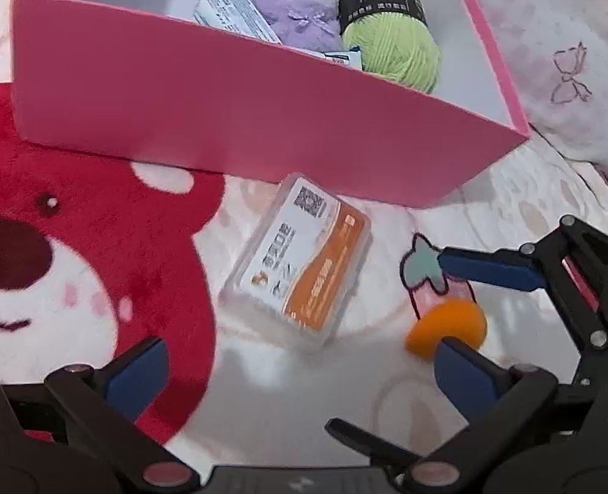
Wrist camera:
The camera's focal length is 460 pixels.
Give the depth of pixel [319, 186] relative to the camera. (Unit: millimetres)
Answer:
268 mm
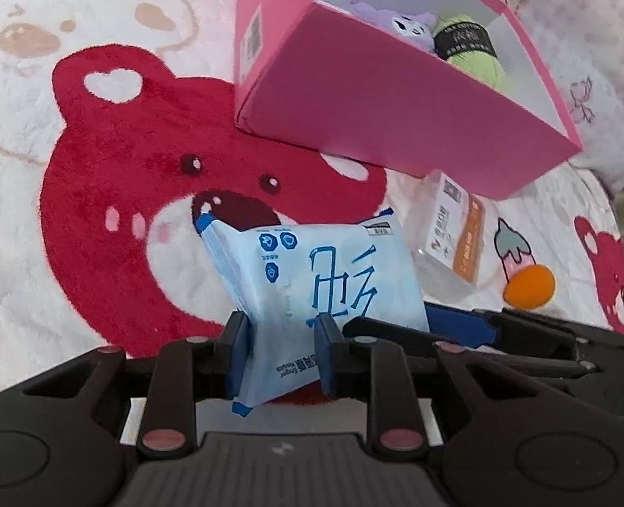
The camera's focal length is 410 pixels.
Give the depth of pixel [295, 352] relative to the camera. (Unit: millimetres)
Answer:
159 mm
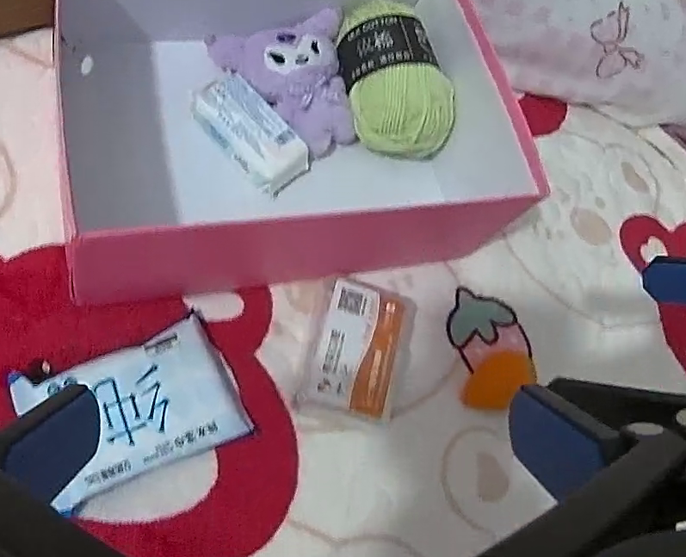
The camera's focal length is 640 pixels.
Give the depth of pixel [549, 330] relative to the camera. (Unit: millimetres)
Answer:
483 mm
